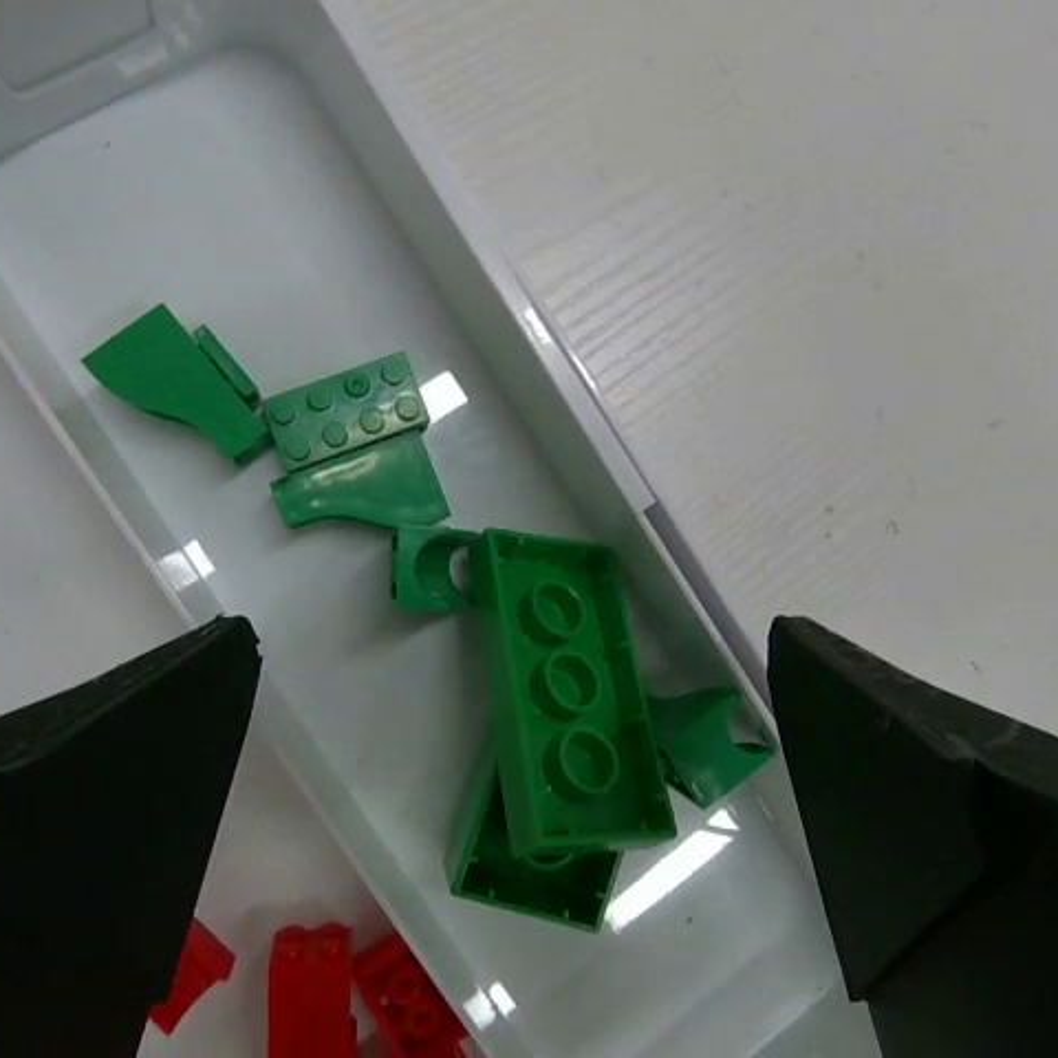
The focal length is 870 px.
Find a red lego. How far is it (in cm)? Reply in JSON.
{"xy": [309, 959], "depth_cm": 16.9}
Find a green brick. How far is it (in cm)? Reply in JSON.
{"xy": [580, 761], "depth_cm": 16.2}
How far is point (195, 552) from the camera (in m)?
0.18
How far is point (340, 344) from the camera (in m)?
0.19
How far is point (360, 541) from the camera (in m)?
0.19
